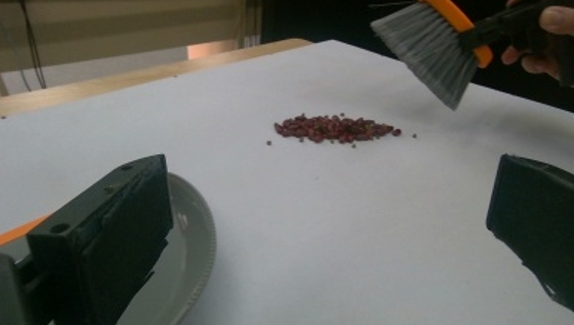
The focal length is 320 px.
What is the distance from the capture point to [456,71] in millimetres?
364

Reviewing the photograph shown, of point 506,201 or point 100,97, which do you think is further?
point 100,97

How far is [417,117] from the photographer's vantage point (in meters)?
0.426

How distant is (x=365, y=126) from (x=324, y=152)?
0.082m

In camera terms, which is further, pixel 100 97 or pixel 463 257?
pixel 100 97

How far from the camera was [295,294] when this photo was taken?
0.200m

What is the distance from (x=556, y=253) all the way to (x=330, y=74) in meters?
0.494

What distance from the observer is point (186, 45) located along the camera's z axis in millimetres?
1687

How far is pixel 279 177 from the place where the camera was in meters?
0.295

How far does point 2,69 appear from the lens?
1.216m

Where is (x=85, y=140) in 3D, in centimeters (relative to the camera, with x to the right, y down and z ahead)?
(-19.7, -2.2, 31.7)

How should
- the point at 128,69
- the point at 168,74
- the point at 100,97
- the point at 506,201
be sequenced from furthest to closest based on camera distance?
the point at 128,69 → the point at 168,74 → the point at 100,97 → the point at 506,201

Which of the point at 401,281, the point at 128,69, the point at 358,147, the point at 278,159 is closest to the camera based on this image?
the point at 401,281

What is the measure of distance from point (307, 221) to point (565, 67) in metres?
0.351

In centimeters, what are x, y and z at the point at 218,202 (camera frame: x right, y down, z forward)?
(-5.5, 3.2, 26.2)

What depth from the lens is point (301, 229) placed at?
24.6cm

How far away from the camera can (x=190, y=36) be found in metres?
1.679

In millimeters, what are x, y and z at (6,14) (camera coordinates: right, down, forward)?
(-991, -525, 1155)

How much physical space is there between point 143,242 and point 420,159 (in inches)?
12.57

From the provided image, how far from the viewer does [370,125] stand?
0.391 meters

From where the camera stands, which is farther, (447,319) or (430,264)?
(430,264)

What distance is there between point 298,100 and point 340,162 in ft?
0.487

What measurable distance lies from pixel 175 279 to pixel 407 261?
0.514 ft
